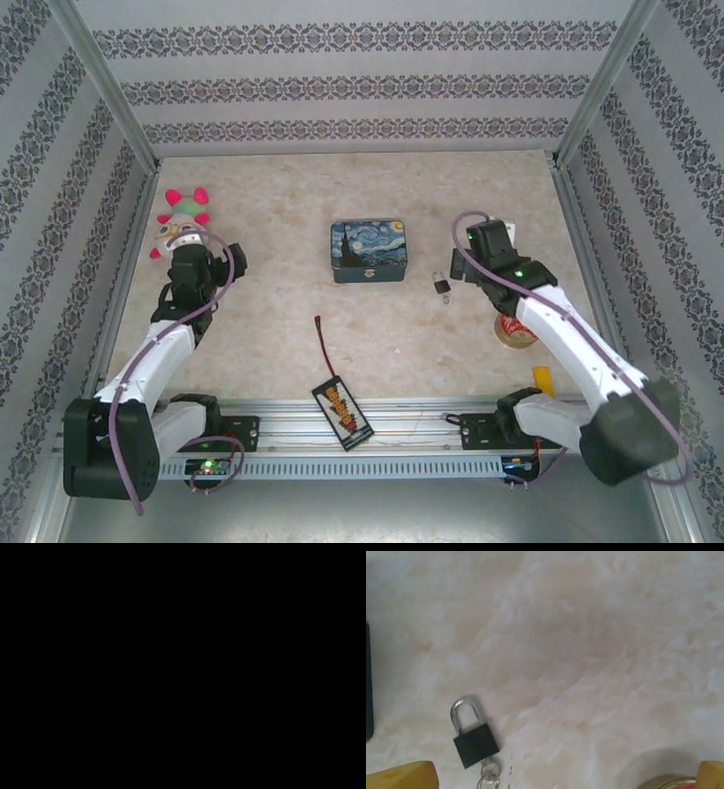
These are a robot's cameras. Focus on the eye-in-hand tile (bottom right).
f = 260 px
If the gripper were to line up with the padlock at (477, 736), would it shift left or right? Going by the photo, left.
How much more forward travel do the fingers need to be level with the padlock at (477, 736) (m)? Approximately 0.112 metres.
